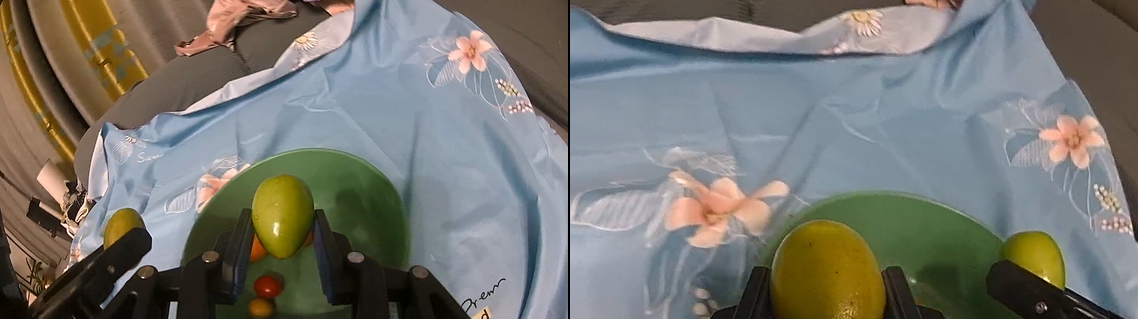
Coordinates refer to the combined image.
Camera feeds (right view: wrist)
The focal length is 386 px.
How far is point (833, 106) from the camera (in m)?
0.45
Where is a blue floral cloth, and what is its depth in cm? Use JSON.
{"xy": [582, 138], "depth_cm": 34.1}
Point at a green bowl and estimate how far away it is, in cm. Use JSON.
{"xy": [951, 231], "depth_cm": 28.6}
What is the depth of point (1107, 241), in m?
0.42
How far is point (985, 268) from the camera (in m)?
0.28
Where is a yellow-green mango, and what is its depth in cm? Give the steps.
Location: (827, 291)
Endpoints: (770, 297), (885, 288)
Size in the image = √((885 - 770)² + (297 - 288)²) = 115 px
Actual size ≈ 3.2 cm
Depth = focal length × actual size / size in the image = 386 × 3.2 / 115 = 10.7 cm
